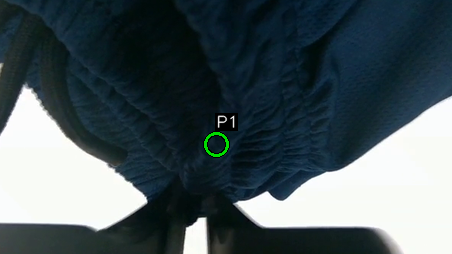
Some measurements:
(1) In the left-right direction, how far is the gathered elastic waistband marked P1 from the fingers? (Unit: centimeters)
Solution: Best guess: 0.9 centimetres right.
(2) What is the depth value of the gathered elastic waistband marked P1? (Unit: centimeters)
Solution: 9.2 centimetres from the camera.
